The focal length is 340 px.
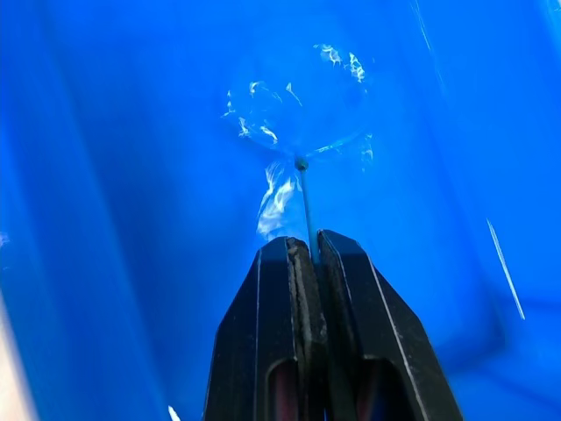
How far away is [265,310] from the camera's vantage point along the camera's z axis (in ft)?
0.20

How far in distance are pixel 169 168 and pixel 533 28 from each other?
154mm

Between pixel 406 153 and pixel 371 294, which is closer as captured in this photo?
pixel 371 294

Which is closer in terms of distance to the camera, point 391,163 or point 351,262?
point 351,262

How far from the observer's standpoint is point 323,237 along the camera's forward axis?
86 millimetres

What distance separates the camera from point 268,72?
145mm

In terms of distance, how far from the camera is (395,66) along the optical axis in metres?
0.17

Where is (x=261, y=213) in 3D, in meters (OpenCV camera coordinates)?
(-0.008, 0.002, 0.139)

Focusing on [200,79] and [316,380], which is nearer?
[316,380]

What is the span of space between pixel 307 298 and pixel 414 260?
0.11 meters

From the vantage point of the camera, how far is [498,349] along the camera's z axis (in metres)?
0.17

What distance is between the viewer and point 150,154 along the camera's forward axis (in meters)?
0.14

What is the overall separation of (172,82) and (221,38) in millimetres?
29

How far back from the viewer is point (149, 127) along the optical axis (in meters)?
0.14

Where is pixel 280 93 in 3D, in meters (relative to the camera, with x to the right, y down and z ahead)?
(0.000, -0.047, 0.142)

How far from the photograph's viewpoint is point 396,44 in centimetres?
16.9

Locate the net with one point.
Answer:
[294,118]
